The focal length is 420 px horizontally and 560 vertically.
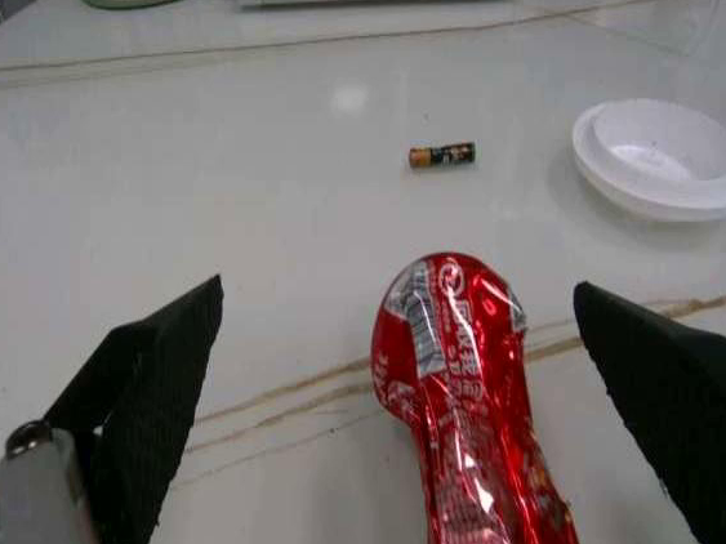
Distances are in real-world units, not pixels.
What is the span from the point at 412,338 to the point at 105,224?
0.225 meters

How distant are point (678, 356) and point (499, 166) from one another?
0.209 metres

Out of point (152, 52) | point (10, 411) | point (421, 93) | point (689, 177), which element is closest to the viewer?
point (10, 411)

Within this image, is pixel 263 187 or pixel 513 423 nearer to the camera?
pixel 513 423

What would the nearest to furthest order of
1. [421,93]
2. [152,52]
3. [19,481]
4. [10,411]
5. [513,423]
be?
1. [19,481]
2. [513,423]
3. [10,411]
4. [421,93]
5. [152,52]

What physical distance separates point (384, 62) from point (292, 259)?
20.0 cm

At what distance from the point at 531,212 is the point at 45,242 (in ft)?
0.996

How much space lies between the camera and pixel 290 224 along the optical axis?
25.8 cm

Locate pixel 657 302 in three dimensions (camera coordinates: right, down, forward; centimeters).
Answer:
(14.7, 1.1, 21.0)

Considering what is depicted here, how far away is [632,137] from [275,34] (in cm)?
32.8

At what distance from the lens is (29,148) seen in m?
0.327

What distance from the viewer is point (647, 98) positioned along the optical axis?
317mm

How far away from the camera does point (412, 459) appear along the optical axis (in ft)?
0.560

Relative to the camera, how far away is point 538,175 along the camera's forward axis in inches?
10.70

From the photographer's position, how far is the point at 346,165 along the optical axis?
290mm

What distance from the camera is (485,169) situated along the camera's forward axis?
0.279m

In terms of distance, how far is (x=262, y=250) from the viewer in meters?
0.246

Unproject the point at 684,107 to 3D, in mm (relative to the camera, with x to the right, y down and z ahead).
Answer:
(221, -85, 292)

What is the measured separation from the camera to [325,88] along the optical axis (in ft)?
1.165

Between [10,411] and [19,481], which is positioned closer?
[19,481]

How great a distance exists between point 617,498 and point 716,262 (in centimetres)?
13.0

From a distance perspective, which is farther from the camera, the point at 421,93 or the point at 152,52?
the point at 152,52

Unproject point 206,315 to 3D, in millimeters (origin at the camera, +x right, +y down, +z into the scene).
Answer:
(-40, 8, 107)
